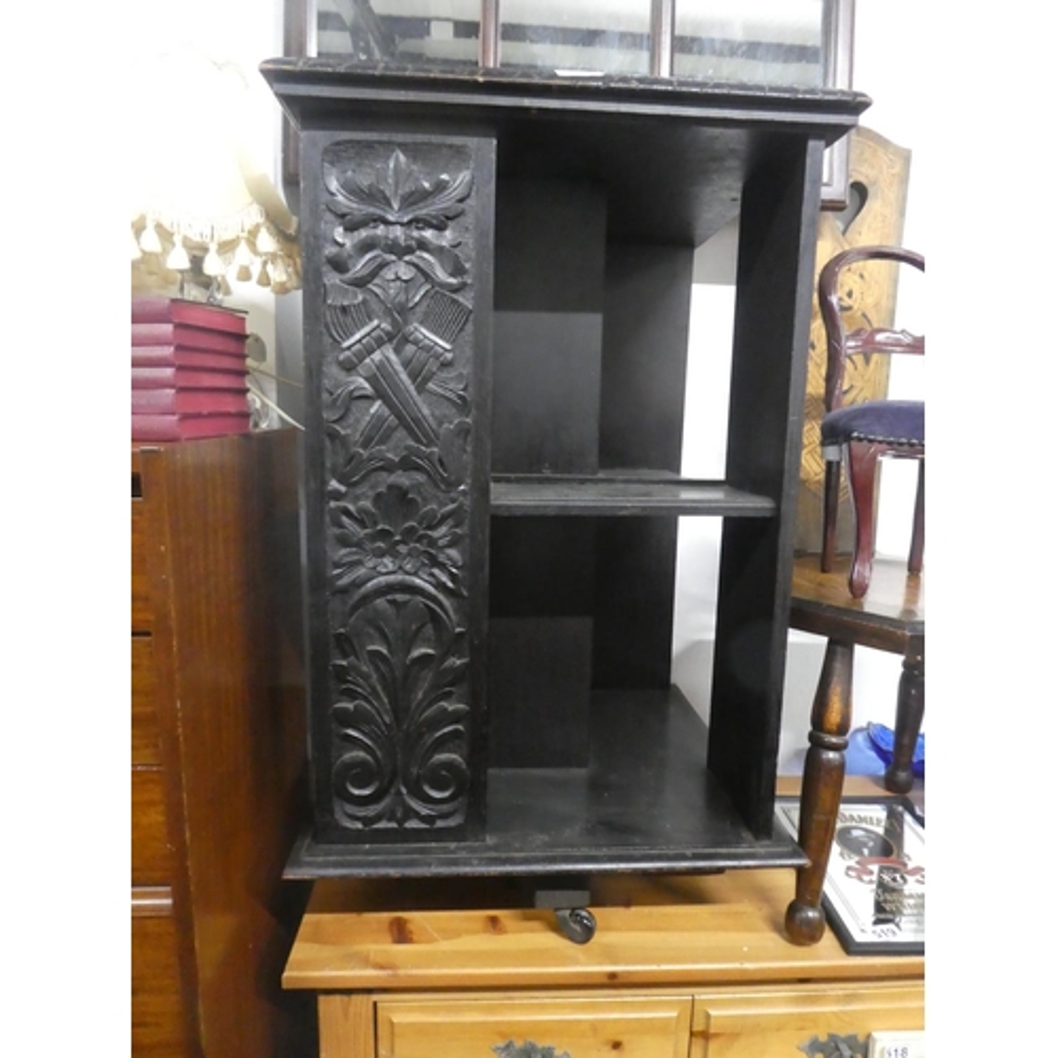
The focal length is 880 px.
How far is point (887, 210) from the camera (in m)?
1.116
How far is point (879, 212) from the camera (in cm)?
111.6
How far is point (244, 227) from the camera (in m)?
0.774
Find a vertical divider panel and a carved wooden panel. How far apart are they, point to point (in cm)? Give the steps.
Vertical divider panel: pixel (760, 470), depth ≈ 81.6 cm
Carved wooden panel: pixel (396, 485), depth ≈ 74.8 cm
Difference across the image ≈ 32.9 cm
Depth difference = 81.6 - 74.8 = 6.8 cm
Distance = √(difference across the image² + depth difference²) = √(32.9² + 6.8²) = 33.6 cm
